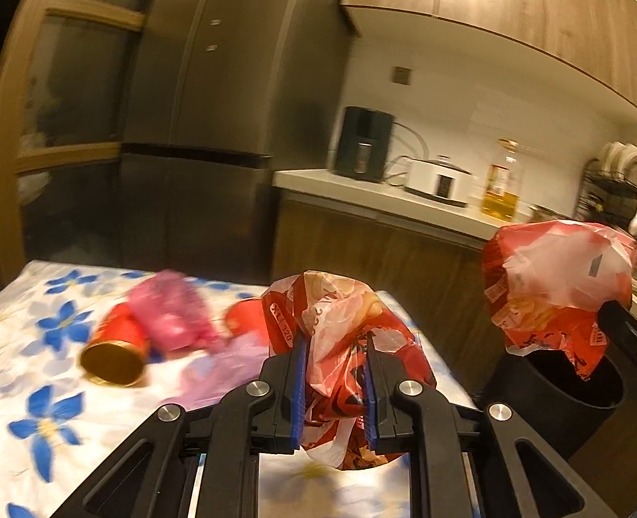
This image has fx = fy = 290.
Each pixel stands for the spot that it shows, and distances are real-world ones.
**Question:** Give an estimate of the distance between pixel <323, 380> and pixel <325, 282>.
**Answer:** 3.6 cm

**Question:** Is it the case that pixel <323, 380> is closer to the camera than pixel <426, 148>?
**Answer:** yes

**Question:** Which has more distance from the camera: pixel <325, 282> or pixel <371, 273>?
**Answer:** pixel <371, 273>

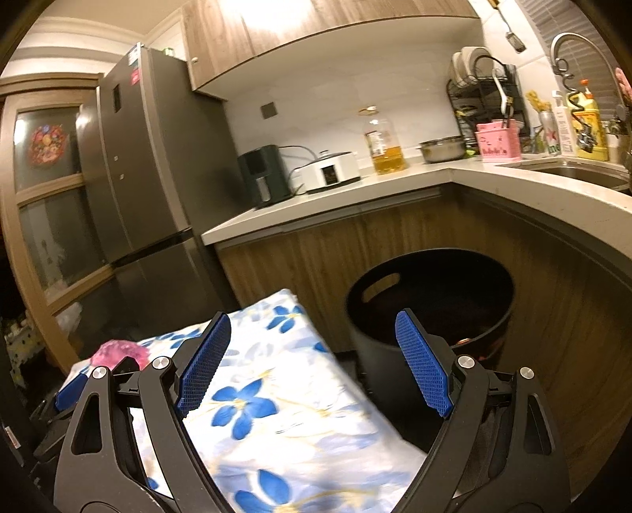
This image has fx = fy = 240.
**Question:** Give an estimate of the distance between pixel <507, 218> and pixel <499, 126>.
**Answer:** 34.8 cm

**Question:** Is it the case that pixel <507, 218> is closer to the camera than pixel <230, 208>?
**Answer:** yes

**Question:** Which has more distance from the camera: pixel <171, 361> or pixel <499, 126>?
**Answer:** pixel <499, 126>

